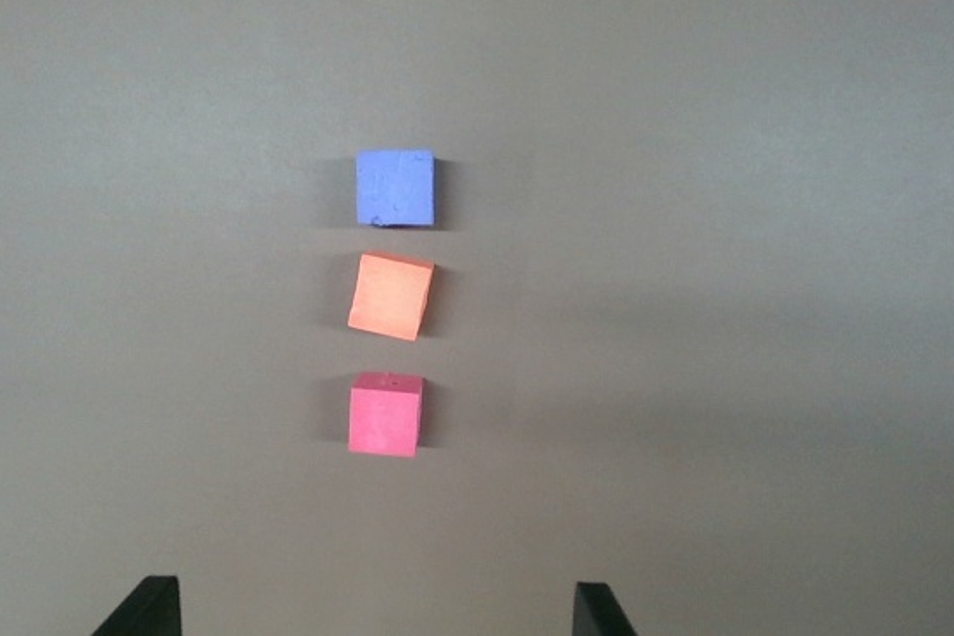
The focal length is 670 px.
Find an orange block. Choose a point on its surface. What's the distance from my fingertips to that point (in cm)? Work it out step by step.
Where the fingertips would meet: at (378, 620), depth ≈ 16.4 cm
Orange block: at (393, 283), depth ≈ 56.4 cm
Forward = object depth - fingertip depth = 56.4 - 16.4 = 40.0 cm
Right of the fingertips ≈ -1.2 cm
Down from the fingertips ≈ -13.3 cm
Total distance = sqrt(forward^2 + right^2 + down^2) = sqrt(40.0^2 + (-1.2)^2 + (-13.3)^2) = 42.2 cm
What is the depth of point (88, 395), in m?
0.659
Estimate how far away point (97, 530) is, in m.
0.691
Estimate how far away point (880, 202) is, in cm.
57.9
